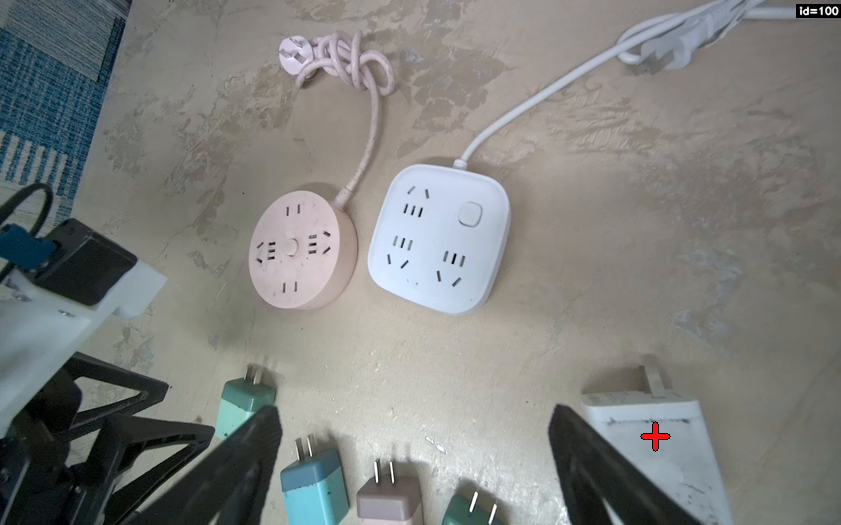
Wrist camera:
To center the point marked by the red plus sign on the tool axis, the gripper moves 13 cm right and 6 cm down.
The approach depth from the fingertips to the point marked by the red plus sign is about 4 cm.
